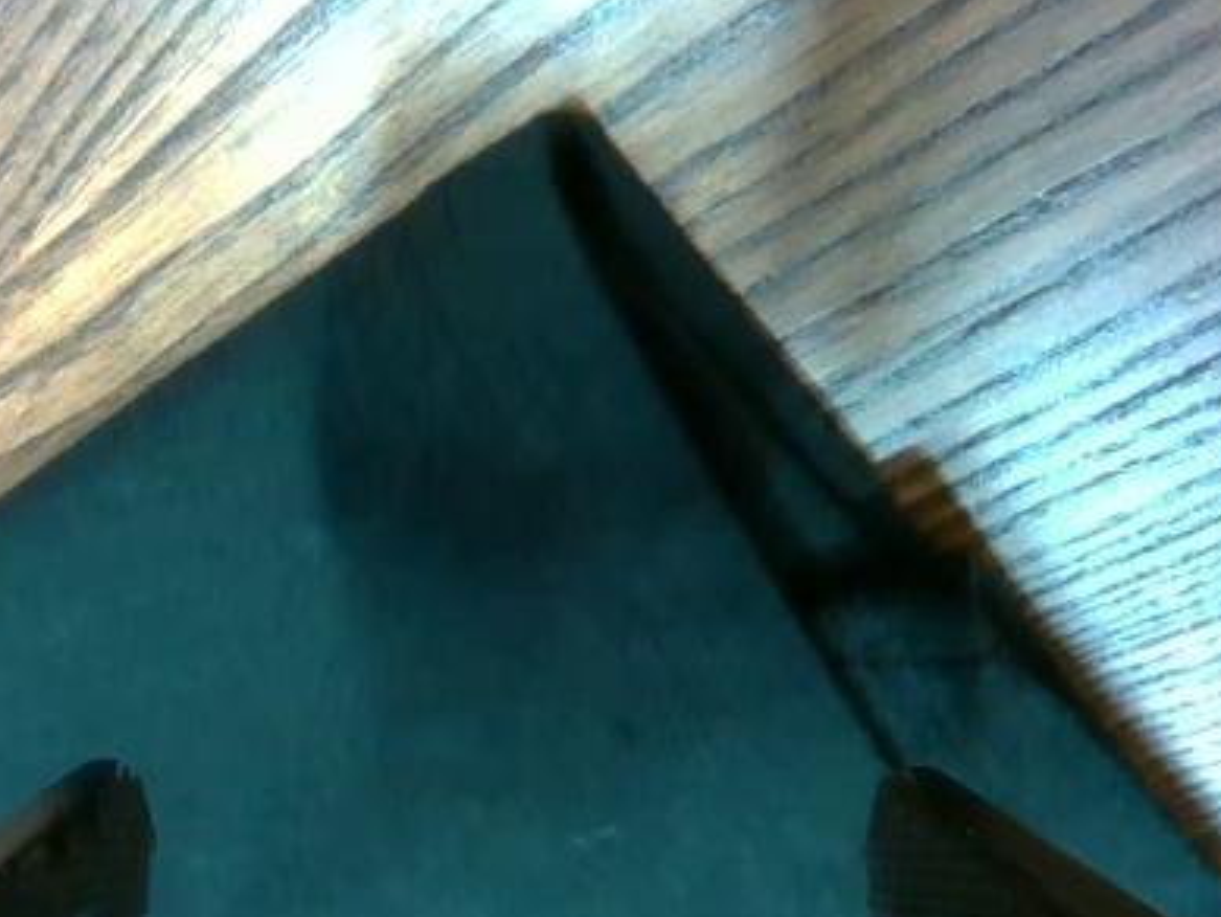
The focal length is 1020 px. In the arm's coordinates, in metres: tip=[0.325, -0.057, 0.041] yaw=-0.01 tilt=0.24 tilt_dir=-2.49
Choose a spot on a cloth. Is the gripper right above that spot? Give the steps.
Cloth: at (456, 607)
Where the gripper would land: (575, 516)
Offset right in the image ≈ -0.016 m
Offset up in the image ≈ -0.018 m
Image right, in the arm's axes = (cos(yaw), sin(yaw)) = (cos(-0.01), sin(-0.01)) = (1.000, -0.010)
Image up, in the arm's axes = (-sin(yaw), cos(yaw)) = (0.010, 1.000)
Move = offset right * image right + offset up * image up = -0.016 * (1.000, -0.010) + (-0.018) * (0.010, 1.000) = (-0.016, -0.018) m
New position = tip + move = (0.325, -0.057) + (-0.016, -0.018) = (0.309, -0.075) m
Length of the move = sqrt((-0.016)^2 + (-0.018)^2) = 0.024 m
Lined up (within 0.02 m)? 0.024 >= 0.02, so no
